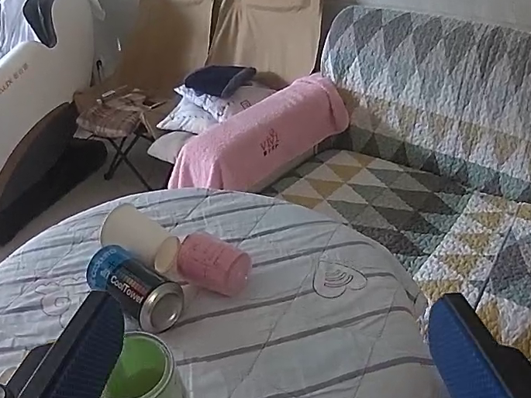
Q1. Which should a helper touch first if told to work through the objects from left to right in this photo, the white paper cup at pixel [129, 231] or the small pink cup at pixel [215, 265]?
[a] the white paper cup [b] the small pink cup
A1. [a]

Q2. In the camera image, which way should you move to go from the small pink cup at pixel [215, 265] toward the white paper cup at pixel [129, 231], left or right?
[a] right [b] left
A2. [b]

